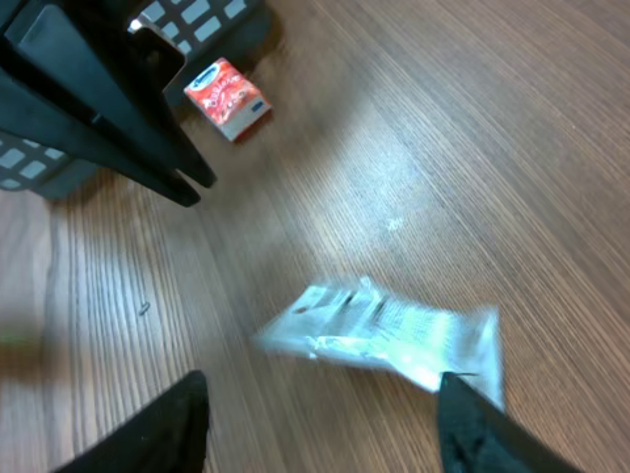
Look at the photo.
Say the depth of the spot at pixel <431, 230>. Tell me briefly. Estimated at 0.312 m.
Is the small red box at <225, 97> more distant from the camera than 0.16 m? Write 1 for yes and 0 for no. 1
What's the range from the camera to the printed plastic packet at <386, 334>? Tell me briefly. It's roughly 0.287 m from the lens.
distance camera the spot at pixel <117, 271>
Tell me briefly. Maybe 0.394 m.
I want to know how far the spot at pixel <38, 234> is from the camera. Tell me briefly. Approximately 0.448 m.
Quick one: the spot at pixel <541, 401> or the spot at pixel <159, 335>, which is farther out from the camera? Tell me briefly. The spot at pixel <159, 335>, it's more distant.
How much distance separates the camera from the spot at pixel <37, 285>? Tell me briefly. The depth is 0.419 m.
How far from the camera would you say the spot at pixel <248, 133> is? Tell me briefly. 0.407 m.
